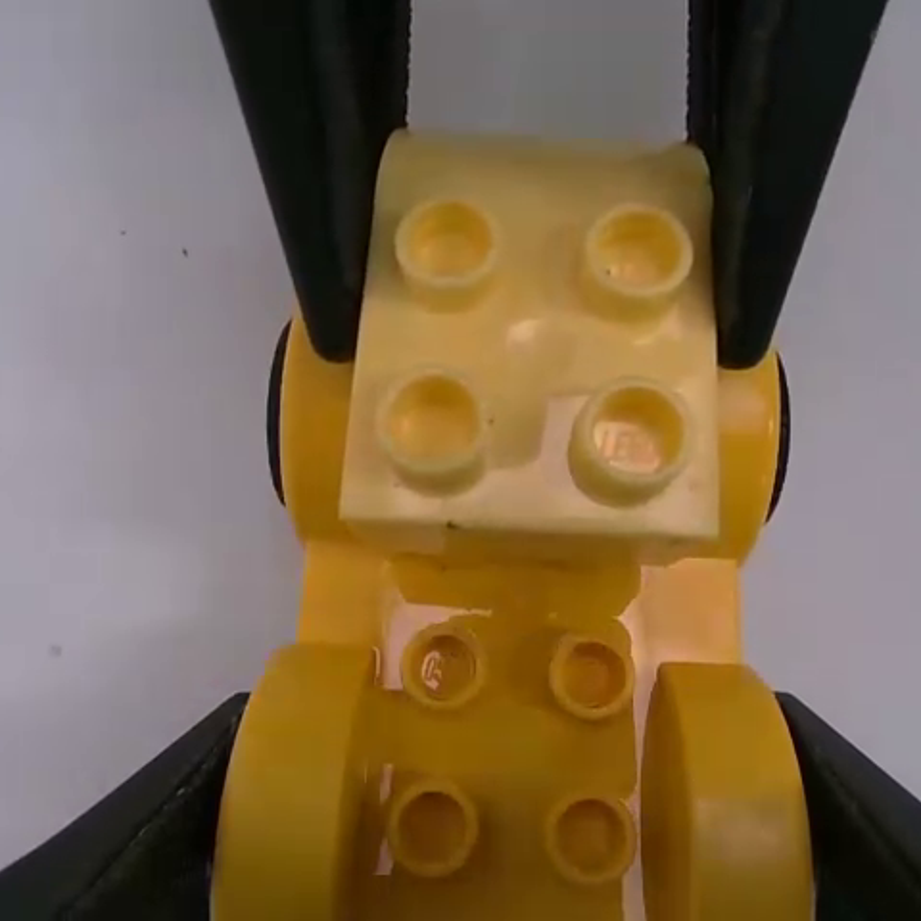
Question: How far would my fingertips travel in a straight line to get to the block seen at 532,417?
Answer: Roughly 4.9cm.

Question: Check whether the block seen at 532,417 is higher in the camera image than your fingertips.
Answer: Yes.

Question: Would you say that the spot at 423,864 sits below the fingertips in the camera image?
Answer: Yes.

